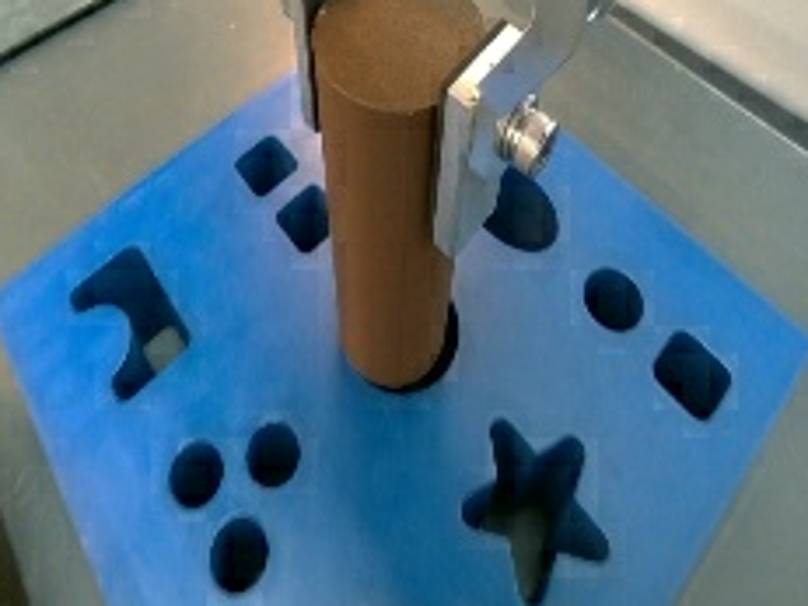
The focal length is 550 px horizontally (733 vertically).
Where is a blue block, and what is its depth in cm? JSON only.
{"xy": [253, 516], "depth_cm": 17.6}
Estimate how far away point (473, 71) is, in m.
0.108
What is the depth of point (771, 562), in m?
0.212
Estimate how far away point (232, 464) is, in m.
0.185
